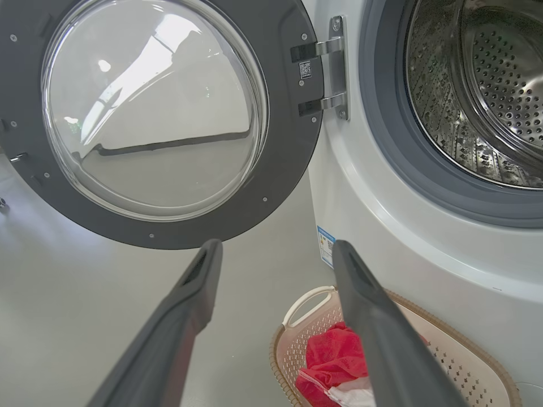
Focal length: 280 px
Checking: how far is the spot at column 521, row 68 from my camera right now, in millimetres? 449
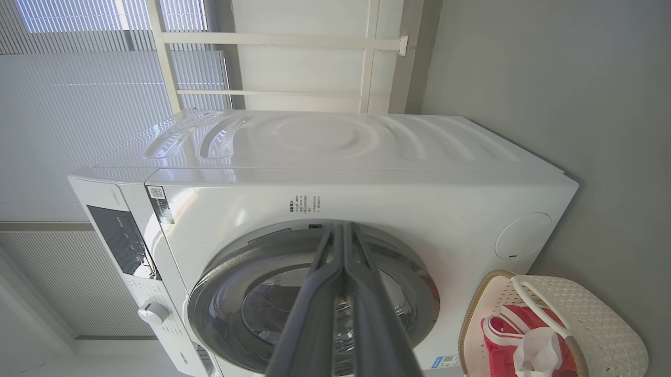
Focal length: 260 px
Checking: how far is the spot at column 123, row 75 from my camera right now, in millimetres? 1028
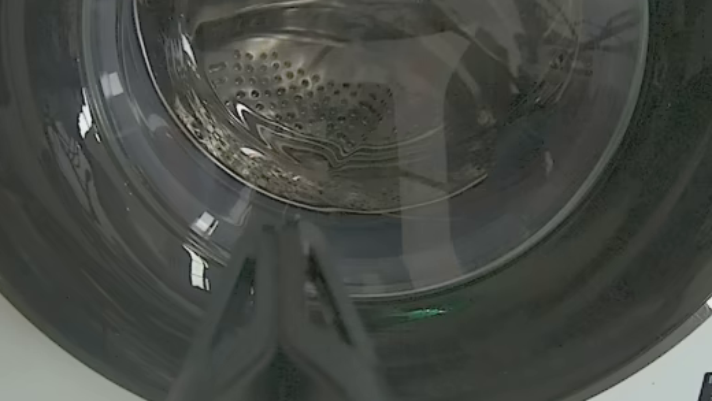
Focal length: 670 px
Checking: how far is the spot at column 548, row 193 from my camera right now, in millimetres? 370
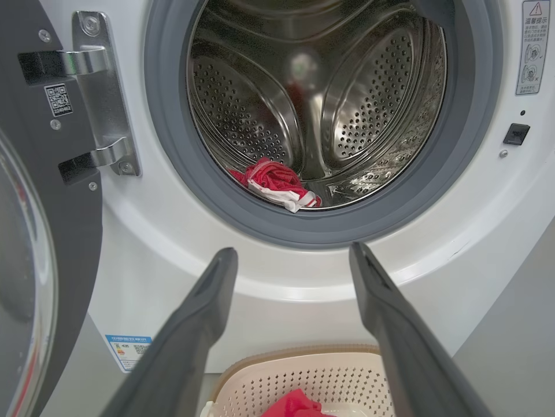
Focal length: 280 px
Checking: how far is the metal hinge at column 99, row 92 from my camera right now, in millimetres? 228
